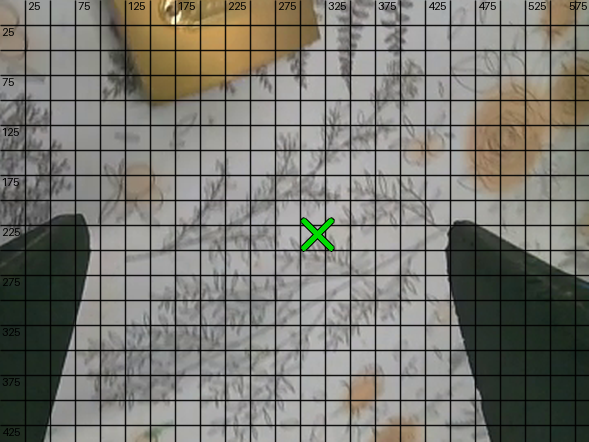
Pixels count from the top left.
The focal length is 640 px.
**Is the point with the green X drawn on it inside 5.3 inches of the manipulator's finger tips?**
yes

